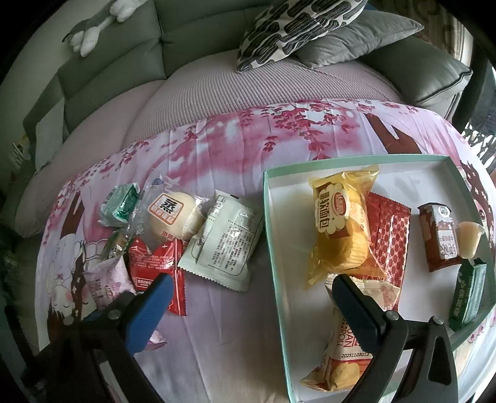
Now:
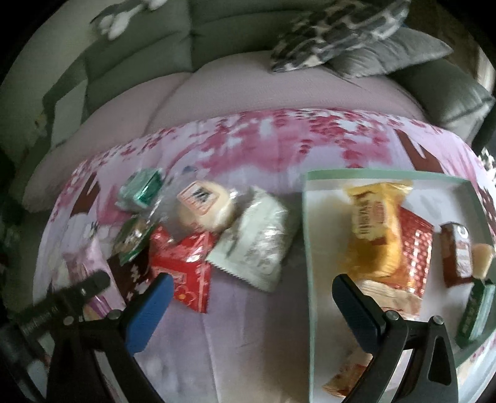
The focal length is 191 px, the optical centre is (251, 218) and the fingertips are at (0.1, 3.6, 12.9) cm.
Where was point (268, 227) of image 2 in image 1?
[232, 229]
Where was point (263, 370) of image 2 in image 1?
[244, 368]
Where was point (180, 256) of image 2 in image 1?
[155, 265]
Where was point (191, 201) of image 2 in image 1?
[160, 212]
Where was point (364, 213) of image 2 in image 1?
[324, 206]
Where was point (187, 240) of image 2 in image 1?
[159, 249]
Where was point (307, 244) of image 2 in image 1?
[270, 243]
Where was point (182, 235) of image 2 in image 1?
[156, 245]
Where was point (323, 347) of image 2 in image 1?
[299, 342]
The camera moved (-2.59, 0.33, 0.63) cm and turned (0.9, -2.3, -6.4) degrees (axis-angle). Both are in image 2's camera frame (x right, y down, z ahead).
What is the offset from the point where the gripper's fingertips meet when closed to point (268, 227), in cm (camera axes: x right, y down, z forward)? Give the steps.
In image 1: (232, 229)
Lens distortion: small
Corrected for the turn = (232, 229) rotated by (-0.9, 2.3, 6.4) degrees = (238, 230)
Shift in x = 238 − 268 = -30 px
Pixels from centre = 238 − 251 = -13 px
Depth = (focal length × move right − pixels from centre × move ahead) / shift = (191 × (-2.59) − (-13) × 0.63) / (-30) = (-494.69 − (-8.19)) / (-30) = -486.5 / (-30) = 16.2 cm
Right of the camera = (x − centre x) × depth / focal length = (268 − 251) × 16.2 / 191 = 1.4 cm
Down from the camera = (y − centre y) × depth / focal length = (227 − 218) × 16.2 / 191 = 0.8 cm
From the fingertips = (right, down, depth) − fingertips = (1.4, 0.8, 16.2) − (0.1, 3.6, 12.9) = (1.3, -2.8, 3.3) cm
Is that point where the fingertips would close? no
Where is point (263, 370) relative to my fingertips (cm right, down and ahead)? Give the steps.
In image 1: (244, 368)
Lens distortion: too large to triangulate
Depth ≈ 12.7 cm
Right of the camera ≈ 1.0 cm
Down from the camera ≈ 13.2 cm
From the fingertips = (right, down, depth) − fingertips = (1.0, 13.2, 12.7) − (0.1, 3.6, 12.9) = (0.9, 9.6, -0.2) cm
Is that point where the fingertips would close? no
